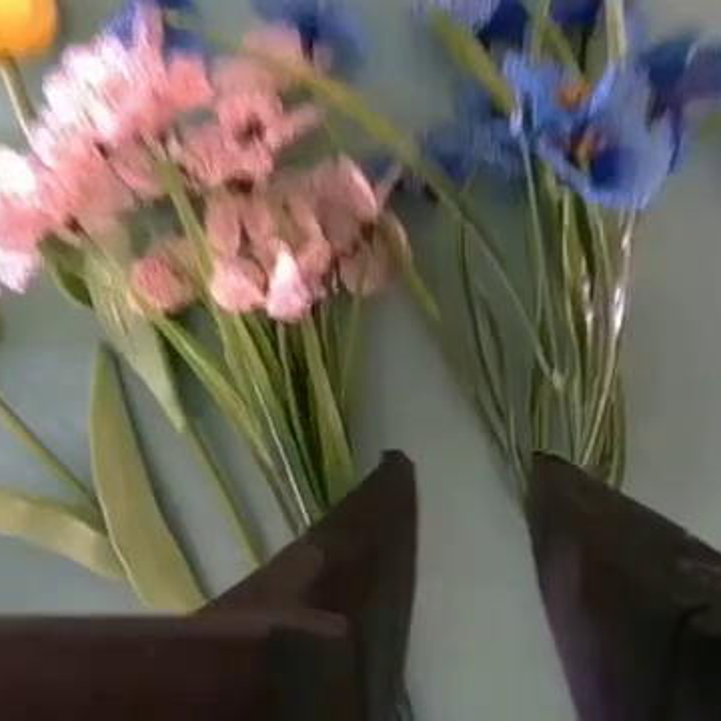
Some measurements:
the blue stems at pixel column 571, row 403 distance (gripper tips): 2.8 inches.
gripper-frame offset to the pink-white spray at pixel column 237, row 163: Left: 2.1 inches, up: 1.9 inches, forward: 2.7 inches.
